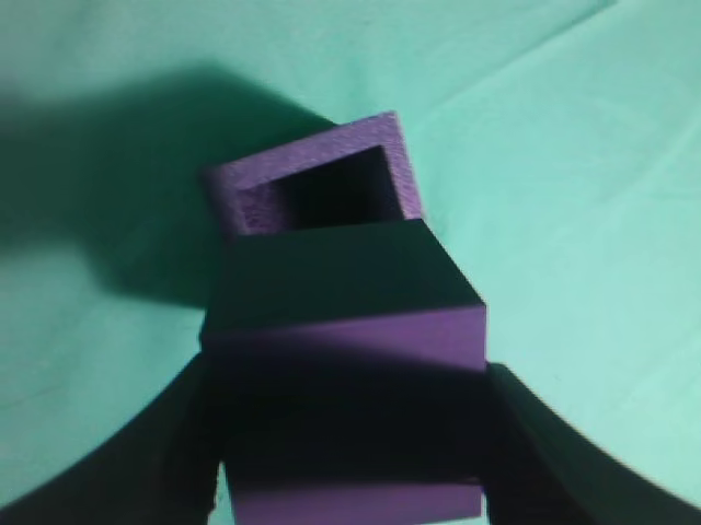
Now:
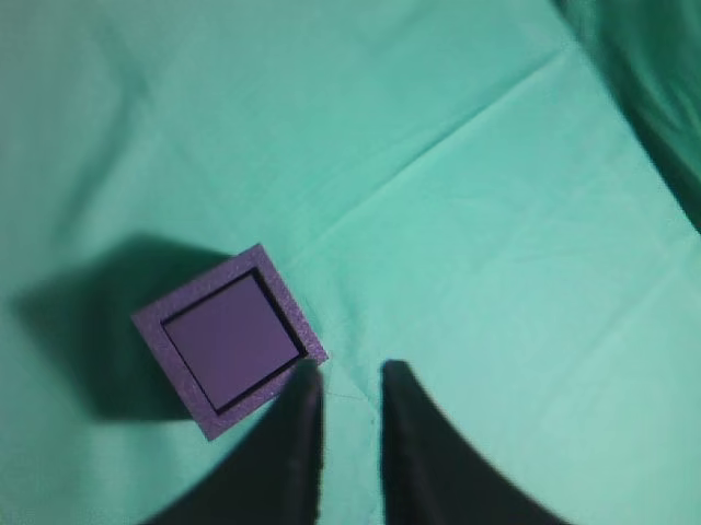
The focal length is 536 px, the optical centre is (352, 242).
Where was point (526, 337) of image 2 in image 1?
[623, 296]
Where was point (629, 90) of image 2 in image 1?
out of view
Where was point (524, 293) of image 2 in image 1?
[637, 243]
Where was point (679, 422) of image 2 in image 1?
out of view
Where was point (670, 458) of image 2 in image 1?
out of view
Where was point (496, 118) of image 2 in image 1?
out of view
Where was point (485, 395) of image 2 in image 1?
[557, 356]
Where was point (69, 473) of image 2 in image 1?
[35, 364]
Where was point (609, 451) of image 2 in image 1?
[671, 437]
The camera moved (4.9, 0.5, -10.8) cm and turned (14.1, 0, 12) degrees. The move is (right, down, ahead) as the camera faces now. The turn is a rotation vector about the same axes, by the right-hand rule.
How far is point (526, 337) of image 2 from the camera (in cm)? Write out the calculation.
In image 1: (623, 296)
Lens distortion: small
Corrected for the turn = (623, 296) rotated by (-14.1, 0, -12) degrees = (654, 372)
Parallax in x = 654 - 526 = 128 px
Pixels from centre = 654 - 352 = 302 px
Depth = (focal length * move right - pixels from centre * move ahead) / parallax = (536 * 4.9 - 302 * (-10.8)) / 128 = (2626.4 - (-3261.6)) / 128 = 5888 / 128 = 46.0 cm
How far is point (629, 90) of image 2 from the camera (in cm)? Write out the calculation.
In image 1: out of view, so can't triangulate
Depth by eye ~ 51.7 cm
